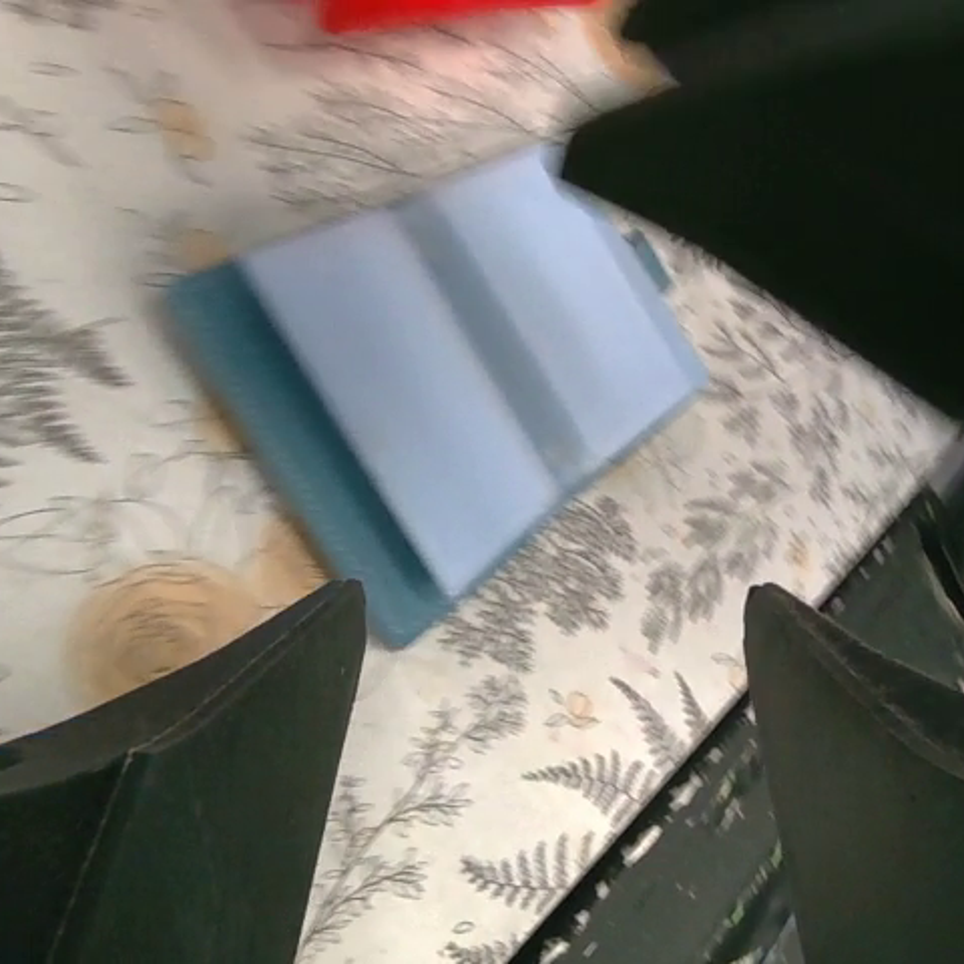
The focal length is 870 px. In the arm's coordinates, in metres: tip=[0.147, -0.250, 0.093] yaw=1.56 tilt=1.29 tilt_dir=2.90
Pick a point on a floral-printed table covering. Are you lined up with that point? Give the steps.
Floral-printed table covering: pixel (5, 537)
Going straight down, the gripper lands at: (343, 657)
Gap right in the image ≈ -0.076 m
Gap up in the image ≈ 0.017 m
Image right, in the arm's axes = (cos(yaw), sin(yaw)) = (cos(1.56), sin(1.56)) = (0.011, 1.000)
Image up, in the arm's axes = (-sin(yaw), cos(yaw)) = (-1.000, 0.011)
Move = gap right × image right + gap up × image up = -0.076 × (0.011, 1.000) + 0.017 × (-1.000, 0.011) = (-0.018, -0.076) m
Target = tip + move = (0.147, -0.250) + (-0.018, -0.076) = (0.129, -0.326) m
Distance to move = √((-0.018)² + (-0.076)²) = 0.078 m
Lined up (within 0.02 m)? 0.078 ≥ 0.02, so no
